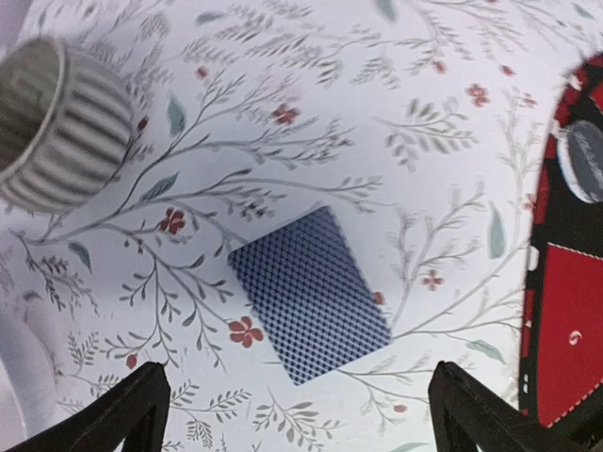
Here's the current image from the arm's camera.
Looking at this photo, what's the depth of the point at (467,129)? Spell it out.

One hundred seventy-six millimetres

Find the depth of the point at (125,371). Spell it out.

One hundred seventy millimetres

Tell me the distance from the camera to the point at (371,269). Spell it out.

One hundred seventy-one millimetres

The point at (122,230) is how far from the camera? Spell it out.

One hundred seventy-eight millimetres

depth of the point at (402,111)
Spell it out.

One hundred seventy-eight millimetres

please estimate depth for the point at (396,234)
Spell it out.

One hundred seventy-two millimetres

Looking at this photo, what's the depth of the point at (481,154)? Spell it out.

One hundred seventy-four millimetres

